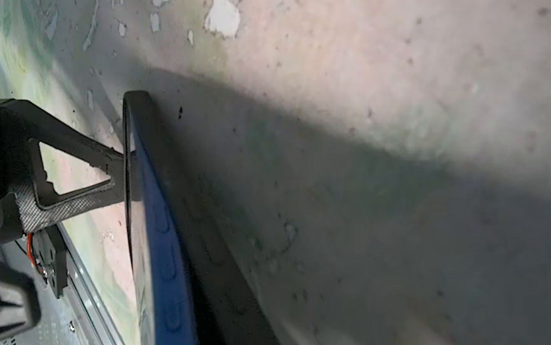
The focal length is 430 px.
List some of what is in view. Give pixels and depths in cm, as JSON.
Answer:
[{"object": "black phone case", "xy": [240, 320], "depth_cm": 8.4}]

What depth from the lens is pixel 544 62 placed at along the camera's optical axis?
0.078 metres

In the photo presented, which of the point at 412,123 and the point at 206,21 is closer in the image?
the point at 412,123

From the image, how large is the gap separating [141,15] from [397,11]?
0.352 ft

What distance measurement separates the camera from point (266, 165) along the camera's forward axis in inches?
5.18

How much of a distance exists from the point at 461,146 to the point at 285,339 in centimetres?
8.4

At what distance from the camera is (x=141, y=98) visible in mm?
166

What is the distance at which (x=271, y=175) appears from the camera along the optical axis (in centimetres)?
13.1

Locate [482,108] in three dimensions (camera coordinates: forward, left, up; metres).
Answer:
(0.086, -0.035, 0.011)

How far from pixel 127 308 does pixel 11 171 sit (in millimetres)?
111

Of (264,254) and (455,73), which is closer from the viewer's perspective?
(455,73)

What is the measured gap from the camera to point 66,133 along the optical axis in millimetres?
193

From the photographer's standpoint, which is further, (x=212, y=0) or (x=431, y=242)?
(x=212, y=0)

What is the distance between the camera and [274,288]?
0.144 meters

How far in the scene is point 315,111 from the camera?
0.113 meters

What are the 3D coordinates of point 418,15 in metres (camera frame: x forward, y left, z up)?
(0.088, -0.026, 0.029)

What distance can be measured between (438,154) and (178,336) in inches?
2.35

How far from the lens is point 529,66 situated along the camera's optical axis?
3.13 inches
